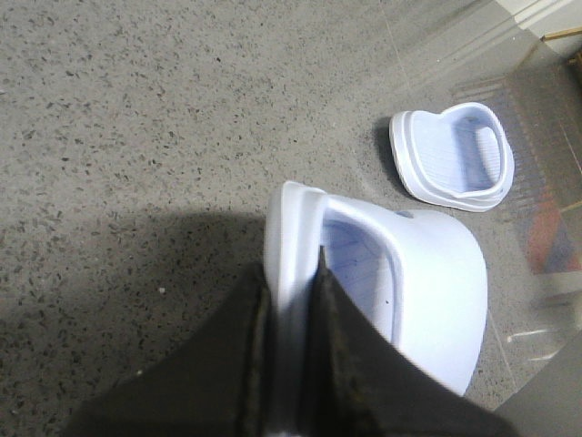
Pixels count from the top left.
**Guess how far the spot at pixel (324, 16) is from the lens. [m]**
It's about 0.40 m away.

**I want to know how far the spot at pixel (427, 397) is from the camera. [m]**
Around 0.06 m.

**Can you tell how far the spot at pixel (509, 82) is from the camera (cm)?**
Roughly 79 cm.

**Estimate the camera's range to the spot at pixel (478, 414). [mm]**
The depth is 60 mm.

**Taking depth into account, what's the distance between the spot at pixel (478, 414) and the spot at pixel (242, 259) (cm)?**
The distance is about 18 cm.

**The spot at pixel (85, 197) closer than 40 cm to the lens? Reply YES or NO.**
YES

